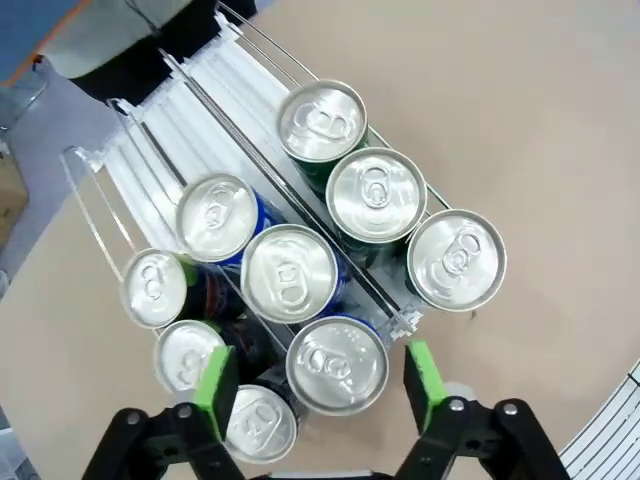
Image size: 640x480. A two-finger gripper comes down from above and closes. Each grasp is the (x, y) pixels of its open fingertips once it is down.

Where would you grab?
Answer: [[284, 181], [429, 184]]

